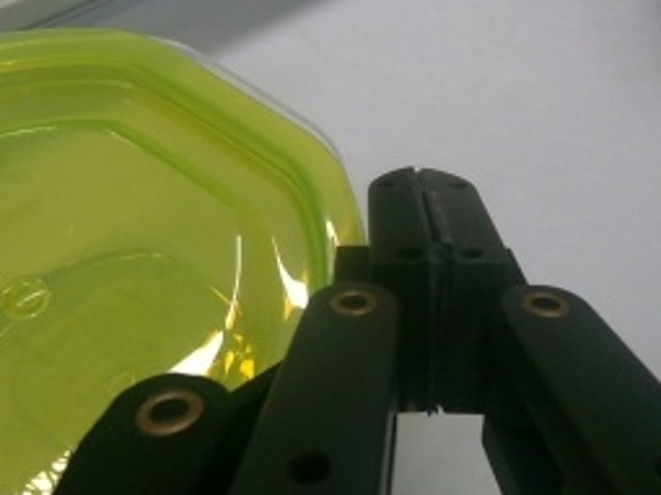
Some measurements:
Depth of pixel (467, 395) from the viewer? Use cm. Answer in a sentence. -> In this image, the depth of pixel (467, 395) is roughly 8.6 centimetres.
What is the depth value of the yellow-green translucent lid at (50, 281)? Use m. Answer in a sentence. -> The yellow-green translucent lid at (50, 281) has a depth from the camera of 0.145 metres.
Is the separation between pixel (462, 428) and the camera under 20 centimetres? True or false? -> true
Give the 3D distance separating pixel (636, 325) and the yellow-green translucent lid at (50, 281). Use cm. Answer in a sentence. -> The estimated distance from the yellow-green translucent lid at (50, 281) to pixel (636, 325) is 16.2 centimetres.
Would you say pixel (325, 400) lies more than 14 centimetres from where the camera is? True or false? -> false
